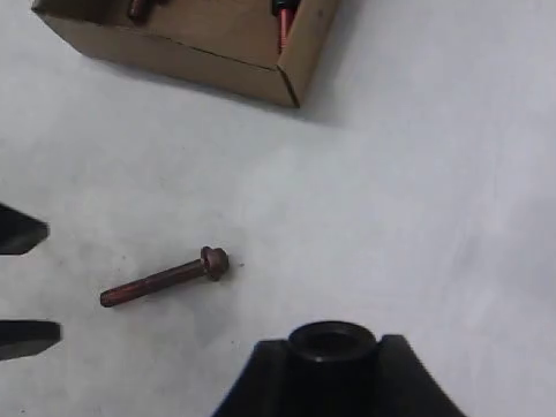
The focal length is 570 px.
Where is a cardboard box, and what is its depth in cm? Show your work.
Location: (211, 35)
Edges: (54, 30), (328, 30)
Span in pixels = 328 - 54 = 274 px
Physical span ≈ 15.6 cm
Depth = focal length × physical span / span in pixels = 570 × 15.6 / 274 = 32.5 cm
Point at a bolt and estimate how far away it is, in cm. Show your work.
Location: (211, 265)
Edges: (113, 288), (227, 259)
Span in pixels = √((227 - 113)² + (288 - 259)²) = 118 px
Physical span ≈ 6.6 cm
Depth = focal length × physical span / span in pixels = 570 × 6.6 / 118 = 31.9 cm
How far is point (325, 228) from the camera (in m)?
0.318
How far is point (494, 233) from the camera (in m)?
0.306
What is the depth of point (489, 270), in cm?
30.2
